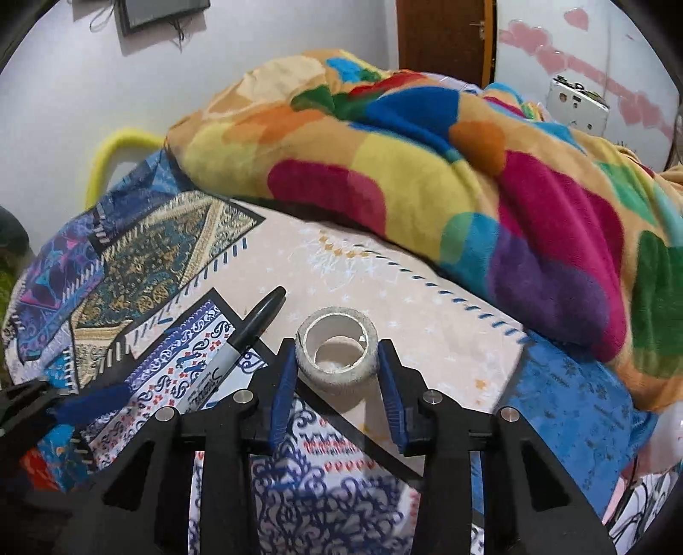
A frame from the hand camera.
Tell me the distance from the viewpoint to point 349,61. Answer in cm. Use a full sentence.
From the viewpoint of this photo, point 349,61 is 44.1 centimetres away.
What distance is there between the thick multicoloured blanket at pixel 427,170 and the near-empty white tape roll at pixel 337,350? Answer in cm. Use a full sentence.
The near-empty white tape roll at pixel 337,350 lies at a distance from the thick multicoloured blanket at pixel 427,170 of about 17.4 centimetres.
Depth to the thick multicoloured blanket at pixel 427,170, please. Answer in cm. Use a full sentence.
From the viewpoint of this photo, the thick multicoloured blanket at pixel 427,170 is 20.6 centimetres away.
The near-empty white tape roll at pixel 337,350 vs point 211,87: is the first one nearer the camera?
Yes.
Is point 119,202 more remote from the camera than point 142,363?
Yes.
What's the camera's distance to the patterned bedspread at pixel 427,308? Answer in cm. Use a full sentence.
The patterned bedspread at pixel 427,308 has a depth from the camera of 15.2 centimetres.
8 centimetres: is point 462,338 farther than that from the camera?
Yes.
